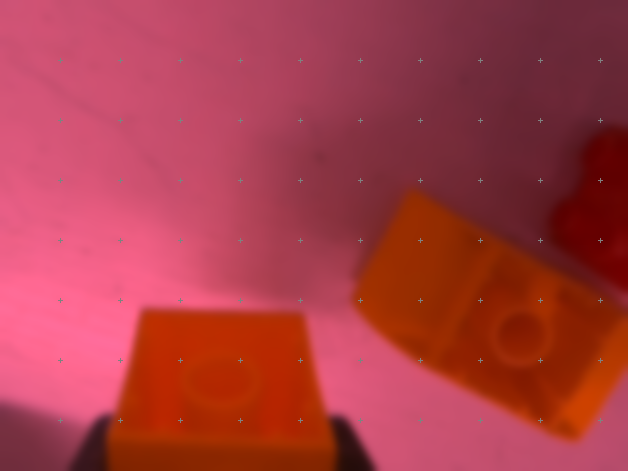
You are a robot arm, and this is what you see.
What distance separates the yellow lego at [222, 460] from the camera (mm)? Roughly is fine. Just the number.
79
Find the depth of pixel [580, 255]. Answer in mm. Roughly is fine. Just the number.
145
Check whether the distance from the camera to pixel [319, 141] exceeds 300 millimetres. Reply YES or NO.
NO.
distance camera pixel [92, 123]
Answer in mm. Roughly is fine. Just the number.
135
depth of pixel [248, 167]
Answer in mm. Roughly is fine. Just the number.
144
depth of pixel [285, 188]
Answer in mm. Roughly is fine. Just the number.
146
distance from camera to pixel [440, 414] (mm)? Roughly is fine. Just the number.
170
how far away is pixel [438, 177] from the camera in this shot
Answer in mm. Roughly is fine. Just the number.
150
